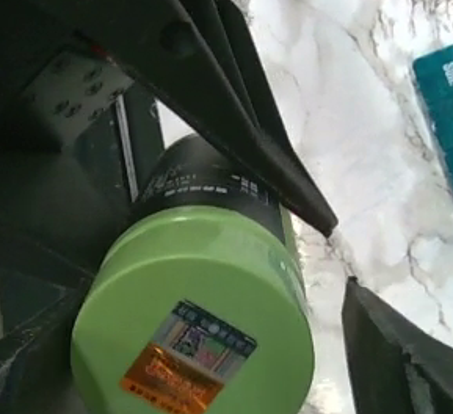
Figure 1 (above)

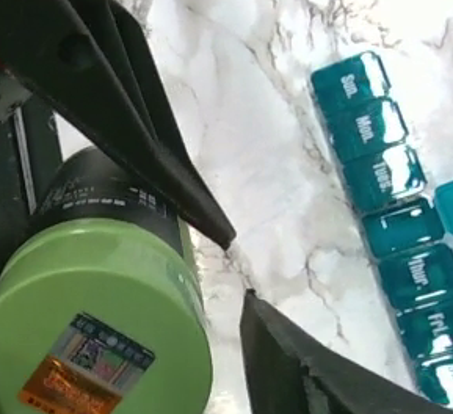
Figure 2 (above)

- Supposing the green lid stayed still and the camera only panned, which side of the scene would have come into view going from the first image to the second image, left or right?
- Right.
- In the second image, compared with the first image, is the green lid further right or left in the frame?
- Left.
